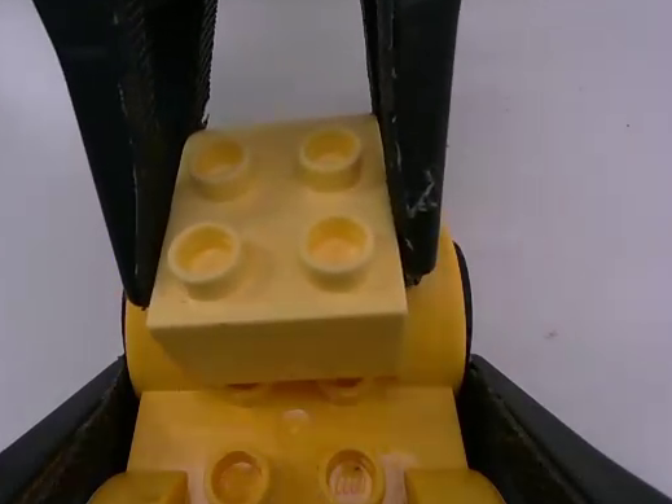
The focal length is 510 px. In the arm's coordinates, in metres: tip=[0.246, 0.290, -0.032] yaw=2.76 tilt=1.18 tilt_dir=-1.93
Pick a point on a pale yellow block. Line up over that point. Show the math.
Pale yellow block: at (280, 254)
Going straight down, the gripper lands at: (300, 387)
Error right in the picture ≈ 0.000 m
Error up in the picture ≈ 0.002 m
Picture right, in the arm's axes = (cos(yaw), sin(yaw)) = (cos(2.76), sin(2.76)) = (-0.928, 0.372)
Picture up, in the arm's axes = (-sin(yaw), cos(yaw)) = (-0.372, -0.928)
Move = error right × picture right + error up × picture up = 0.000 × (-0.928, 0.372) + 0.002 × (-0.372, -0.928) = (-0.001, -0.002) m
Target = tip + move = (0.246, 0.290) + (-0.001, -0.002) = (0.245, 0.288) m
Distance to move = √((-0.001)² + (-0.002)²) = 0.002 m
Lined up already (within 0.02 m)? 0.002 < 0.02, so yes
